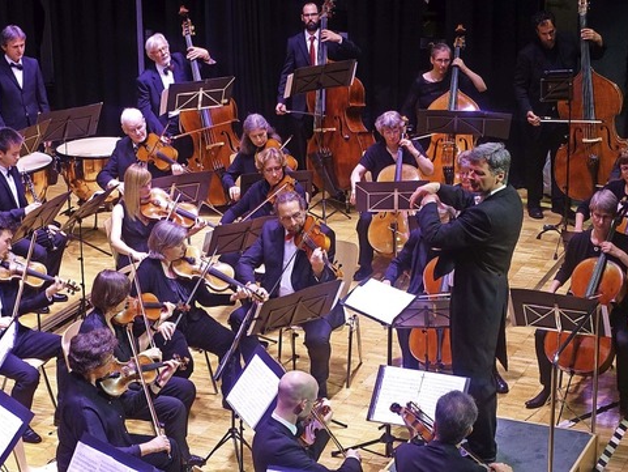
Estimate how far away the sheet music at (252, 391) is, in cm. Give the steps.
Edge pixels: (271, 368), (238, 415)
Actual size: about 26.9 cm
Size in the image = sqrt((271 - 238)^2 + (415 - 368)^2) = 57 px
Focal length: about 1150 px
Depth = focal length * actual size / size in the image = 1150 * 26.9 / 57 = 542.7 cm
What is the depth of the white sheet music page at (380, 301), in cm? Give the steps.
Edge pixels: (352, 289), (402, 312)
Actual size: about 29.0 cm
Size in the image = sqrt((402 - 352)^2 + (312 - 289)^2) = 55 px
Depth = focal length * actual size / size in the image = 1150 * 29.0 / 55 = 606.4 cm
